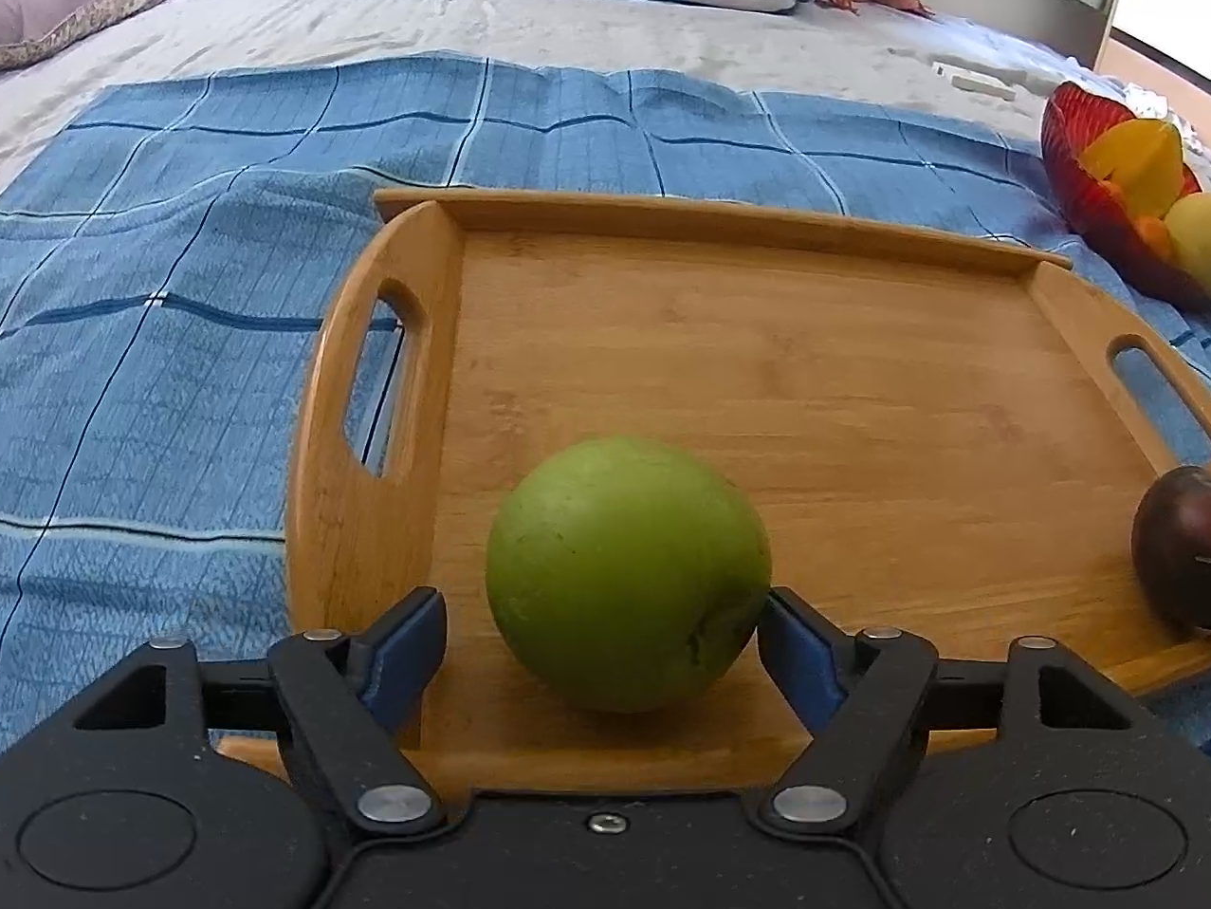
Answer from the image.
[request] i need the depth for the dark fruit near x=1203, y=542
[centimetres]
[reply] Close to 15.9 cm.
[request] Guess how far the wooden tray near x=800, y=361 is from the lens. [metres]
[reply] Depth: 0.261 m.
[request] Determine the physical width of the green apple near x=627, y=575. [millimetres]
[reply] 55 mm or so.
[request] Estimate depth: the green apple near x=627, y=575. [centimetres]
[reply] Depth: 12.4 cm.
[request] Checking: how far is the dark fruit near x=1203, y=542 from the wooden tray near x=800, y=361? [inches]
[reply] Just about 6.4 in.
